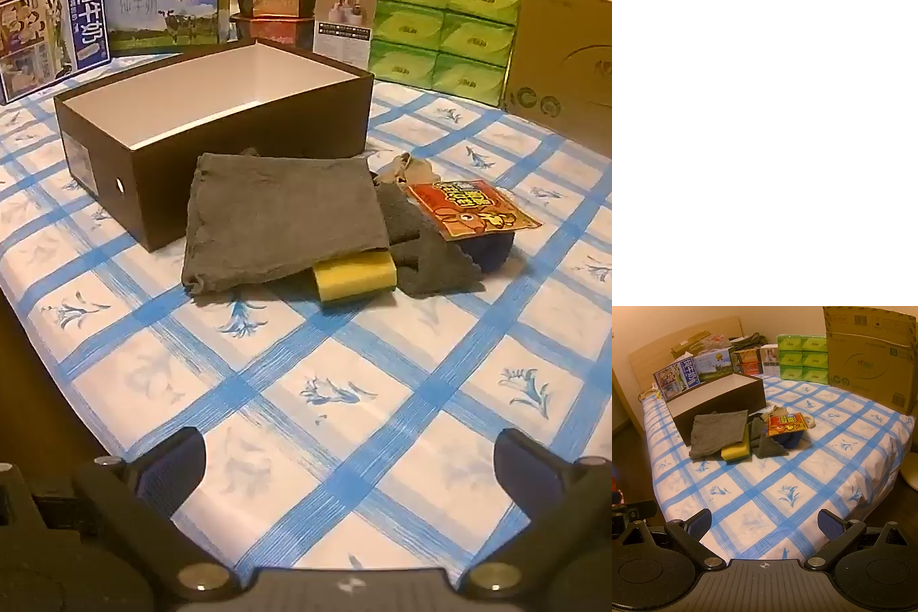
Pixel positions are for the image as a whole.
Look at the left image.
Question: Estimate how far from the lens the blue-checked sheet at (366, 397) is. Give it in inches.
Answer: 15.1 inches

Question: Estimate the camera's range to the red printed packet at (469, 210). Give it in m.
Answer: 0.482 meters

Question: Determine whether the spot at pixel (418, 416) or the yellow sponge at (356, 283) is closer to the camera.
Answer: the spot at pixel (418, 416)

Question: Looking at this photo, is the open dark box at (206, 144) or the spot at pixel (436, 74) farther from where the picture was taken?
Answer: the spot at pixel (436, 74)

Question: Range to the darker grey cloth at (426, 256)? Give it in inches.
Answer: 17.8 inches

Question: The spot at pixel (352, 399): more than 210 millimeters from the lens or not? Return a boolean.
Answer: true

